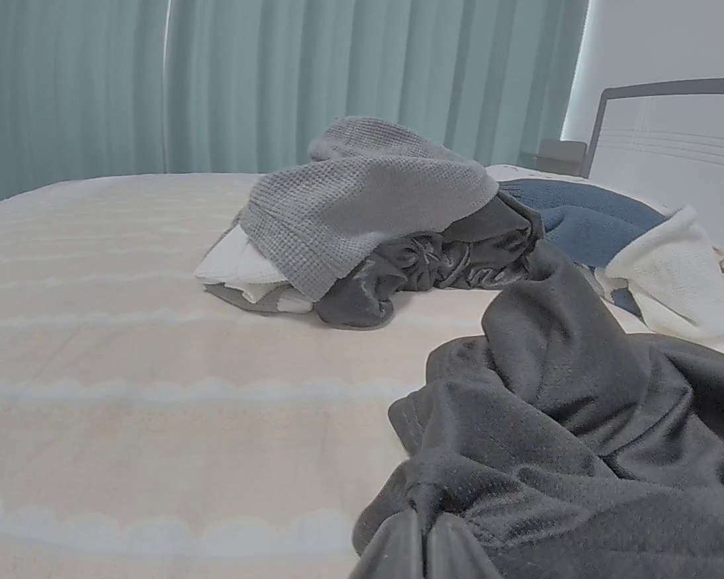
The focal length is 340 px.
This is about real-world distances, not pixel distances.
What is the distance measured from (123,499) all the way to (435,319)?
0.678ft

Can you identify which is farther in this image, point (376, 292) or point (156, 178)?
point (156, 178)

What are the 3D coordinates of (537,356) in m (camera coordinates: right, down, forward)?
(0.070, 0.025, 0.122)

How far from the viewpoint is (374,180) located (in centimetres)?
22.5

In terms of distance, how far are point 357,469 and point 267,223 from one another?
0.488ft

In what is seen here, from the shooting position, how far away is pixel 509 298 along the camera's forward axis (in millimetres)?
142

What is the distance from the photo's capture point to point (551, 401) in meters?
0.108

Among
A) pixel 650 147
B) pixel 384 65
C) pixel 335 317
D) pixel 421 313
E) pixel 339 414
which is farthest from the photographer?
pixel 384 65

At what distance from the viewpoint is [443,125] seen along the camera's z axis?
1.352 metres

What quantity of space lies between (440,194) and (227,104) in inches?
57.23

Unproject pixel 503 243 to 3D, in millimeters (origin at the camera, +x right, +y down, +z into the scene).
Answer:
(127, -45, 296)

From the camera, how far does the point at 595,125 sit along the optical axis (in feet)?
3.249

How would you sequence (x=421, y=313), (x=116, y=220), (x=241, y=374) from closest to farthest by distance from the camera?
(x=241, y=374) → (x=421, y=313) → (x=116, y=220)

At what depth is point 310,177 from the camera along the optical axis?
0.718 feet

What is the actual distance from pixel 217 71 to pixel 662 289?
164.8 cm

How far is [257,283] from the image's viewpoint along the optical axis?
218mm

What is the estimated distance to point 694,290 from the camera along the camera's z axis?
0.707ft

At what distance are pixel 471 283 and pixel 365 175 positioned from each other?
0.465ft

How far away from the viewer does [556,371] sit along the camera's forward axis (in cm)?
11.3

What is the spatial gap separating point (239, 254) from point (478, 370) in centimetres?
17.3

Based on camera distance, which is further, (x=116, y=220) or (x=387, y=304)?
(x=116, y=220)

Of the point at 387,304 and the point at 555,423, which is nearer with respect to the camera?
the point at 555,423

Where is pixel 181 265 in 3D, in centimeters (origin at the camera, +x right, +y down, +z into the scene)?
(-16.9, -2.5, 30.9)
